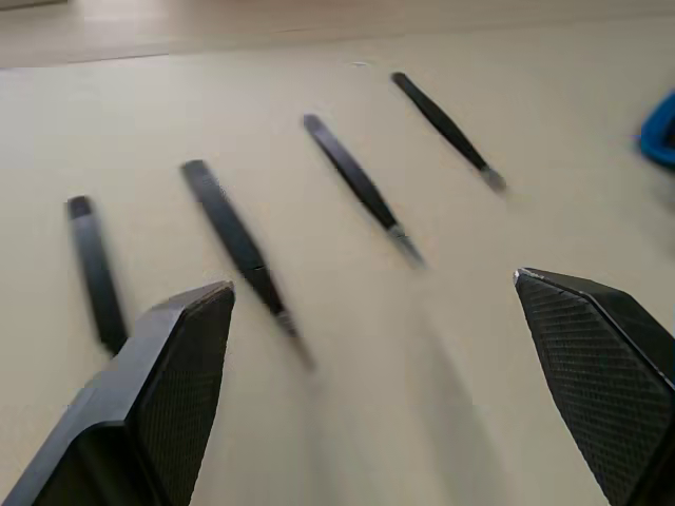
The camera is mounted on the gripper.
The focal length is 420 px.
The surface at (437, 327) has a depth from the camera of one hundred thirty-three millimetres.
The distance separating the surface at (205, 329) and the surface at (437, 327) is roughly seventy-seven millimetres.
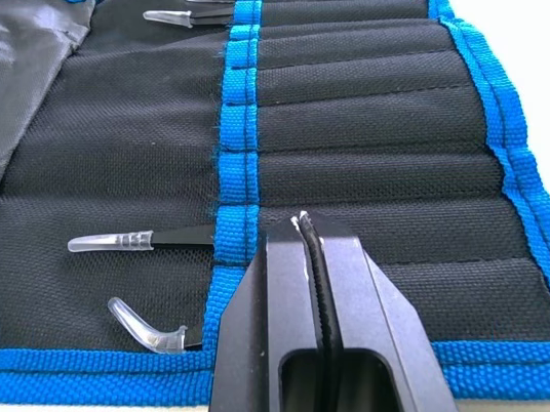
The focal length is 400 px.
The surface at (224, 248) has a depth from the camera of one hundred five millimetres.
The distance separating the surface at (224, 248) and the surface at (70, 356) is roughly forty-four millimetres.
